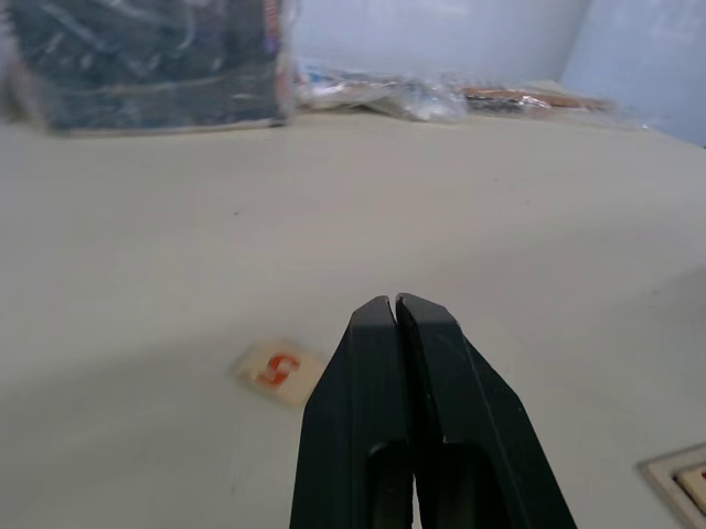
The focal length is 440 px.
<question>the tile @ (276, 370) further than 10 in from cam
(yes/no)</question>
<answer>No</answer>
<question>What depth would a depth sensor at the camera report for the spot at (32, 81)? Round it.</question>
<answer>Its depth is about 14 in.</answer>
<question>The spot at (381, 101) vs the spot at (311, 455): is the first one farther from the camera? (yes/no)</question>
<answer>Yes</answer>
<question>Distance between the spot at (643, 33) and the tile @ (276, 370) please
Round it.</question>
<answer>Around 43 in, point to point.</answer>
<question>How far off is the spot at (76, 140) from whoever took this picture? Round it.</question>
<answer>15 in, roughly.</answer>
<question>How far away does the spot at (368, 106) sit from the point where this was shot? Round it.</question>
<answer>Somewhere near 21 in.</answer>
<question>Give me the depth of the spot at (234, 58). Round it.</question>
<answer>It's roughly 16 in from the lens.</answer>
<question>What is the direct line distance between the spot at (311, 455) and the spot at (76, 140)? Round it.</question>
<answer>Approximately 16 in.</answer>
